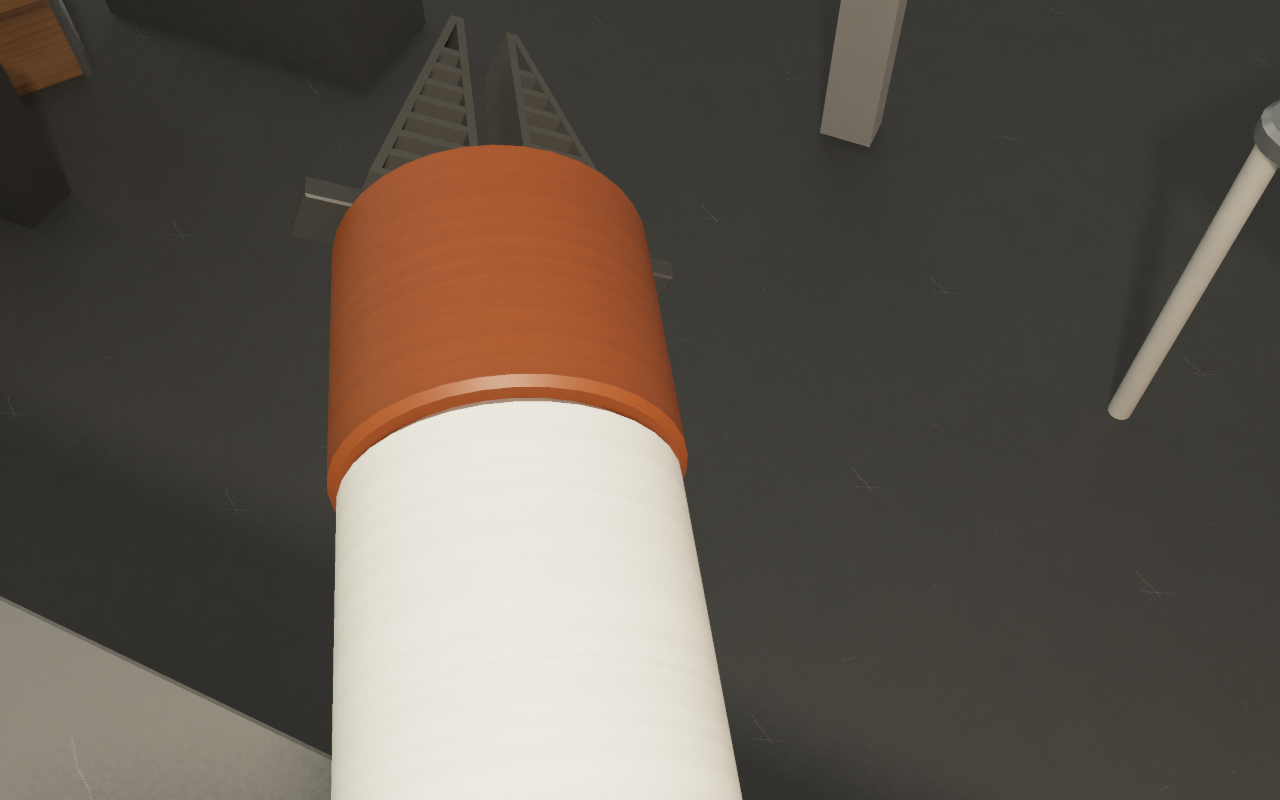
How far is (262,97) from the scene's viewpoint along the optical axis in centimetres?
179.5

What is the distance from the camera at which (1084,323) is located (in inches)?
59.95

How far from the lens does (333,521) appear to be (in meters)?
1.353

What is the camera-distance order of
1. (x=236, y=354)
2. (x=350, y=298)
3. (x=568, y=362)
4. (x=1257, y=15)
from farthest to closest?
(x=1257, y=15)
(x=236, y=354)
(x=350, y=298)
(x=568, y=362)

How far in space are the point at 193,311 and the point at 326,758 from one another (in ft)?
3.921

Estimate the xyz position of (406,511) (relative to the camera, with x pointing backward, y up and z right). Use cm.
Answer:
(-19.3, -1.9, -3.9)

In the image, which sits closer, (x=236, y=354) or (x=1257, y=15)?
(x=236, y=354)

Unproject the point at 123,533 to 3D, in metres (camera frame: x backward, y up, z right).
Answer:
(-1.345, -0.156, -0.602)

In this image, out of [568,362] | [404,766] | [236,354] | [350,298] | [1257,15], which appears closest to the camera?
[404,766]

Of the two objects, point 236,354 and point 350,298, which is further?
point 236,354

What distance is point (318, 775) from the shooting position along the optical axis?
0.470 metres

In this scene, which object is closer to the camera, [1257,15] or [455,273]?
[455,273]

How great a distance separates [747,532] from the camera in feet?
4.403

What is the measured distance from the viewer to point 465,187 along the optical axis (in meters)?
0.229

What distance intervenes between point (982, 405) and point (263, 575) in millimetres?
889

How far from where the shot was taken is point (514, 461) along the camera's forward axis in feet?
0.636

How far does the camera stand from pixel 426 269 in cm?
21.9

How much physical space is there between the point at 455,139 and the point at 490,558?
126 mm

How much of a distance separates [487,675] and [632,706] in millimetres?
22

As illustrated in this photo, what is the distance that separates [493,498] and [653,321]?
0.062 m

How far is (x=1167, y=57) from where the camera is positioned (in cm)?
184.2

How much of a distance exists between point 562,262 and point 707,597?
43.48 inches

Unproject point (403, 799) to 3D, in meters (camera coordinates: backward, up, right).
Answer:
(-0.166, -0.058, -0.034)
